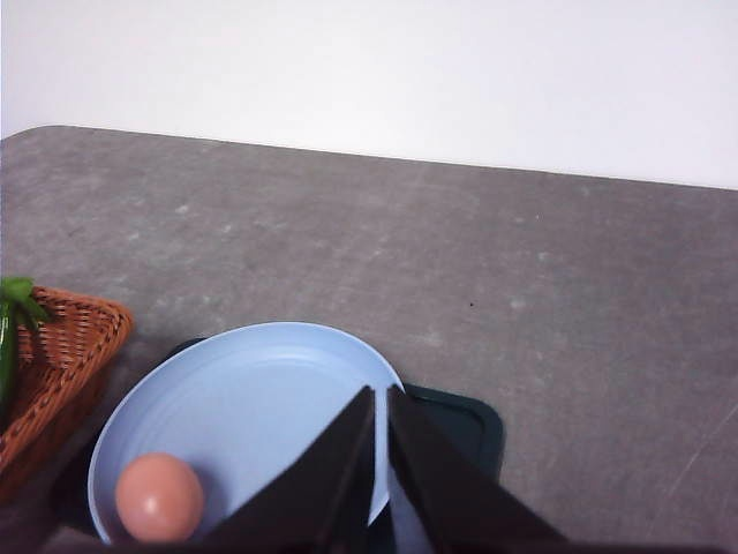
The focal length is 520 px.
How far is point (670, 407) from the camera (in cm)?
37.7
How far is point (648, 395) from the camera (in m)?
0.39
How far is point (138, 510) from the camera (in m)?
0.28
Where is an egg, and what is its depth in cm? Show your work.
Location: (159, 498)
Endpoints: (114, 498), (204, 498)
Apparent span = 204 - 114 = 90 px
Physical span ≈ 4.8 cm
Depth = focal length × physical span / apparent span = 520 × 4.8 / 90 = 27.7 cm
